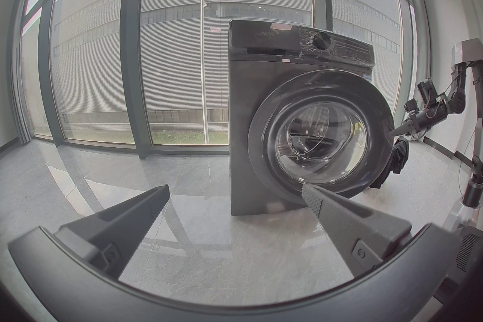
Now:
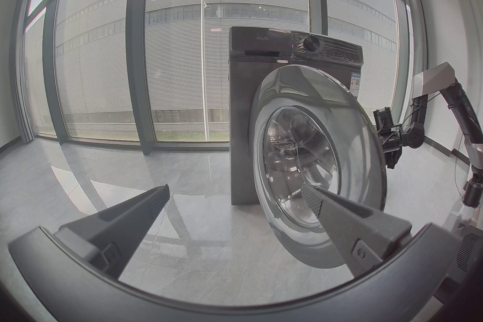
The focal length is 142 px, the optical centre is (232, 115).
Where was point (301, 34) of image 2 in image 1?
[310, 30]
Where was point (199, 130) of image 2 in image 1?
[199, 130]
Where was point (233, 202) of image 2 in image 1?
[233, 211]
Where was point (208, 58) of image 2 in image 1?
[207, 58]
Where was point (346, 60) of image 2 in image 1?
[358, 60]
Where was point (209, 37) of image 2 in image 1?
[208, 36]
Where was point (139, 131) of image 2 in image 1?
[134, 134]
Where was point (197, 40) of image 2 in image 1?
[196, 39]
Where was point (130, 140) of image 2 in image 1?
[126, 142]
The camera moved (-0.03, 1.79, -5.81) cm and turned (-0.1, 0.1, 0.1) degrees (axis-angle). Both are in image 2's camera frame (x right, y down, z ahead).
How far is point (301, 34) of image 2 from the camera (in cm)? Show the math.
Same point in image 1: (310, 30)
Lens distortion: too large to triangulate
Depth ~ 43.3 cm
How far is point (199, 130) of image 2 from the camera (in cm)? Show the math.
Same point in image 1: (199, 130)
Lens distortion: small
Corrected for the turn = (199, 130) rotated by (0.1, -0.1, -0.1) degrees = (199, 130)
Parallax in x = 199 - 199 = 0 px, too small to triangulate
Depth ~ 125.0 cm
